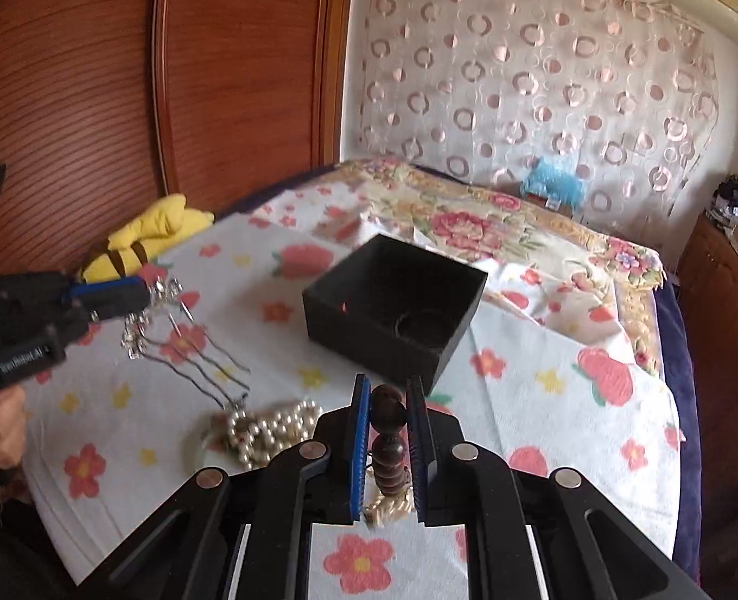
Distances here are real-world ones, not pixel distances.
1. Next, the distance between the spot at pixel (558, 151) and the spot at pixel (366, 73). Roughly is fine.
Around 1365 mm.
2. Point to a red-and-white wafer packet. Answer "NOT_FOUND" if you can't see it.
NOT_FOUND
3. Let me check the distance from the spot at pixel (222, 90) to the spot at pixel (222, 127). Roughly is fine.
Around 125 mm.
